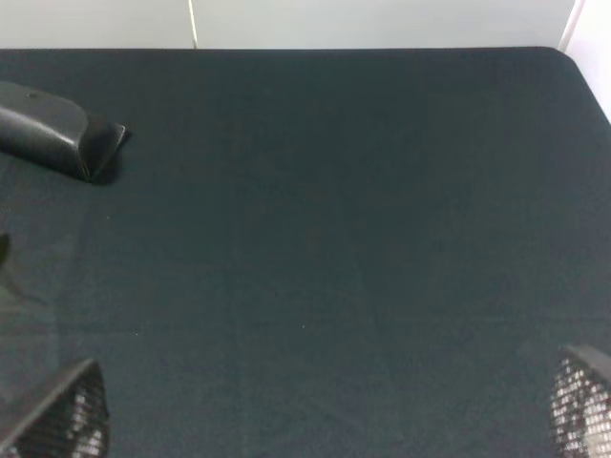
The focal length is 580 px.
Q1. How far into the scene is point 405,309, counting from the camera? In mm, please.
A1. Estimated at 416 millimeters.

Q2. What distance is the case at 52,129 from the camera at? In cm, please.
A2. Somewhere near 46.4 centimeters.

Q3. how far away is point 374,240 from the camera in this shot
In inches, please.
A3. Roughly 18.0 inches from the viewpoint.

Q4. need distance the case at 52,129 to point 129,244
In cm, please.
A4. 11.4 centimeters or so.

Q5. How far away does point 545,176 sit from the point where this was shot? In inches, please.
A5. It's roughly 20.3 inches from the lens.

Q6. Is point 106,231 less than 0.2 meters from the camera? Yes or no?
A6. no

